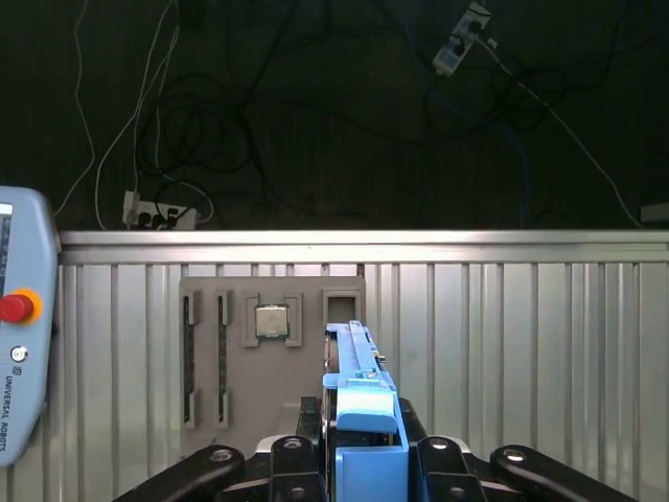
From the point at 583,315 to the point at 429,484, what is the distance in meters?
0.47

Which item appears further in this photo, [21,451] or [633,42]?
[633,42]

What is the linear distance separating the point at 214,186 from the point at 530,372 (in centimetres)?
109.3

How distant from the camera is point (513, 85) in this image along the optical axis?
1.31 m

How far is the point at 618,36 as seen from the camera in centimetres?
131.5

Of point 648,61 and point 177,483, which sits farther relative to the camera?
point 648,61

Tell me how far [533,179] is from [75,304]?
1.30 m

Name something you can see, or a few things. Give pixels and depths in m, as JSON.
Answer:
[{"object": "disk", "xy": [358, 366], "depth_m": 0.160}]

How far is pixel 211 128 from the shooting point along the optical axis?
130.9 centimetres

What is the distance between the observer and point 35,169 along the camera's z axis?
130.7 centimetres

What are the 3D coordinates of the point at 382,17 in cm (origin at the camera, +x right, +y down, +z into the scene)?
(15.0, -75.7, 129.8)

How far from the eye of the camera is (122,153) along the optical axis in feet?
4.30

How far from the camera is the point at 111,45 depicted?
51.55 inches

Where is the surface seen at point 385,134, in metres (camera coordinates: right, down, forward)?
(0.161, -0.388, 1.312)

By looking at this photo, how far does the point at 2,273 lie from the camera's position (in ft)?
1.41

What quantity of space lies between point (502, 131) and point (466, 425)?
110.1 cm

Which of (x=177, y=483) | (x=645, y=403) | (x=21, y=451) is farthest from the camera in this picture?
(x=645, y=403)

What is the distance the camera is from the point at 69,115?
4.297 feet
